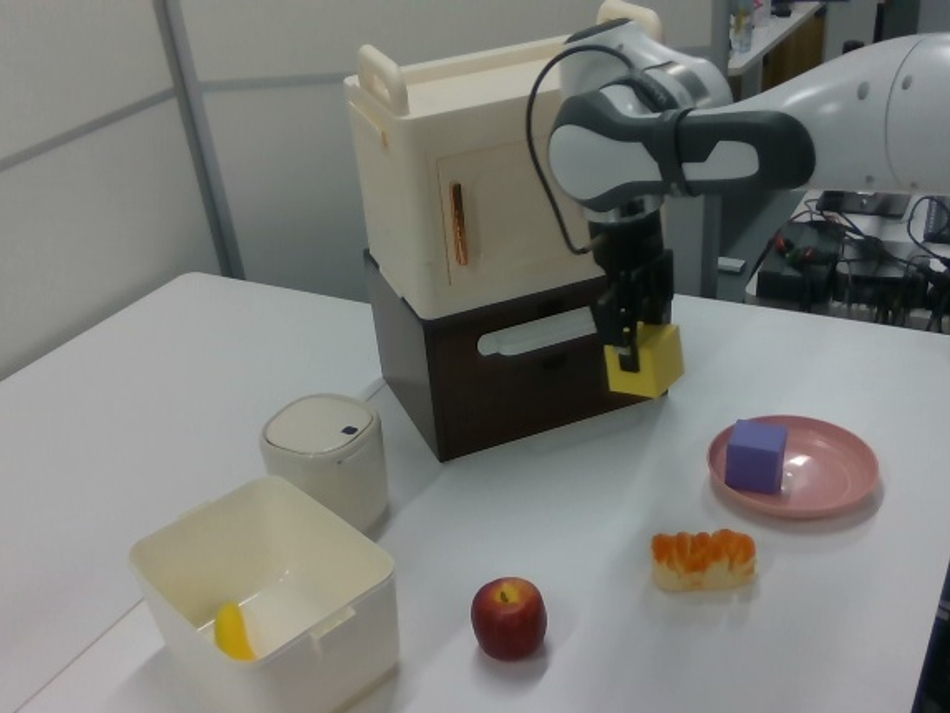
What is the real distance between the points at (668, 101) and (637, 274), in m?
0.235
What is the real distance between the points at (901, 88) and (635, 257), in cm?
38.1
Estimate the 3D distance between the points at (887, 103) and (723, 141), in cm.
11.8
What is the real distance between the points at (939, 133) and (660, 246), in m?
0.400
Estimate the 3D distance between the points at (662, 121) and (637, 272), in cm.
28.8
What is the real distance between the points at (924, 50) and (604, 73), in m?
0.323
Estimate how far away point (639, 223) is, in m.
1.017
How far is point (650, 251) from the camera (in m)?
1.030
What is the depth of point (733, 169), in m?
0.759
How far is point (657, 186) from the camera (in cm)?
81.9
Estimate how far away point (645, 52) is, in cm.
90.9
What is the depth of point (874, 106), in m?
0.687
